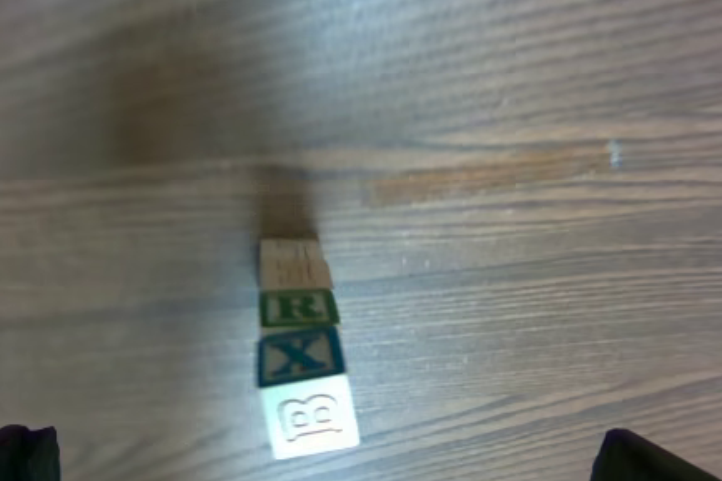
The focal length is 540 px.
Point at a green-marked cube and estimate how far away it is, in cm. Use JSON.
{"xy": [300, 307], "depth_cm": 21.0}
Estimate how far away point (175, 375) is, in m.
0.308
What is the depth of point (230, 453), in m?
0.335
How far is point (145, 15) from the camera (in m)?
0.231
